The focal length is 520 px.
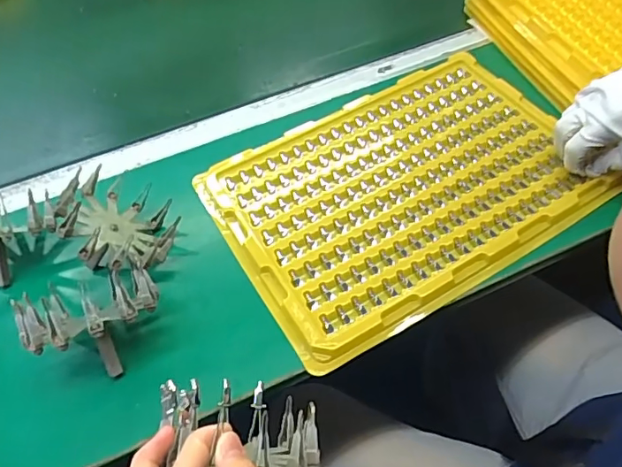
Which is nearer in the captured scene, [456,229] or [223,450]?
[223,450]

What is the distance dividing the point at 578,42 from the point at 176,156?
47.1 cm

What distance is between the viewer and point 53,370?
44.8 cm

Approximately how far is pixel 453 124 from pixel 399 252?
180 millimetres

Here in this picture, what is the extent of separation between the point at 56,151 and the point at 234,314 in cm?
31.7

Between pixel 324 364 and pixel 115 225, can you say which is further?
pixel 115 225

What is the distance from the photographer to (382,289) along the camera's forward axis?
0.467 metres

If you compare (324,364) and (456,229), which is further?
(456,229)

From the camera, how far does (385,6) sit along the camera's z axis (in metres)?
1.006

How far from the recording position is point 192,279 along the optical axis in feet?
1.656

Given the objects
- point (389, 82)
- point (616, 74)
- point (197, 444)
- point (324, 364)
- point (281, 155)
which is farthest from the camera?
point (389, 82)

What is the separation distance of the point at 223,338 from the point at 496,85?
415mm

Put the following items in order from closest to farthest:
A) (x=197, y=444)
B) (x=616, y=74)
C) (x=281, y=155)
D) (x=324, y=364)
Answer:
1. (x=197, y=444)
2. (x=324, y=364)
3. (x=616, y=74)
4. (x=281, y=155)

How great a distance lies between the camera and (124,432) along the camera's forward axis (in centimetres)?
42.3

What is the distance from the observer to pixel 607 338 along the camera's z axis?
0.594 meters

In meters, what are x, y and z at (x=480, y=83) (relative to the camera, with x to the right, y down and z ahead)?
(0.197, -0.175, 0.604)

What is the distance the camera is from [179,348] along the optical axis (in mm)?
458

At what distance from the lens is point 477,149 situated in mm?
551

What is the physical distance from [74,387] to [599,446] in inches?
17.73

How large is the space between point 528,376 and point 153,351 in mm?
427

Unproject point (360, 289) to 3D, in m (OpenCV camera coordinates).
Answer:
(0.044, 0.050, 0.468)

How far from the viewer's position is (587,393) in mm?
542

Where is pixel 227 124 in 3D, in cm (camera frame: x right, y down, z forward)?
(-10.0, -13.1, 62.8)
